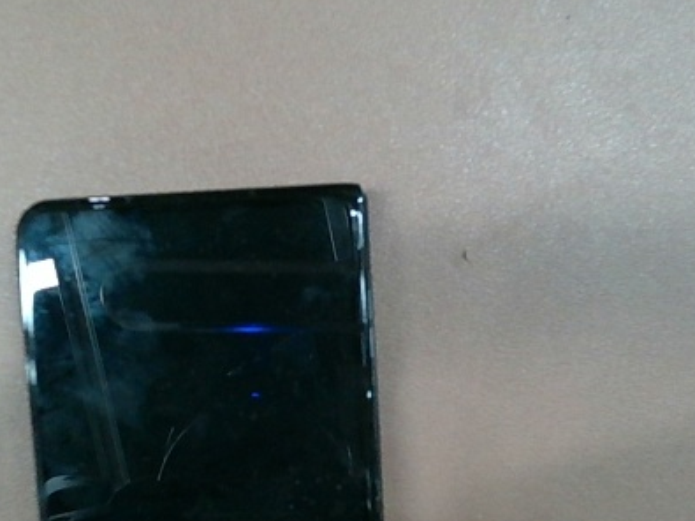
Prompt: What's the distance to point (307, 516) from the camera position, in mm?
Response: 135 millimetres.

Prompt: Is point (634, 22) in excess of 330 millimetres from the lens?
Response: Nope.

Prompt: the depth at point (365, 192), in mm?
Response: 141 millimetres.

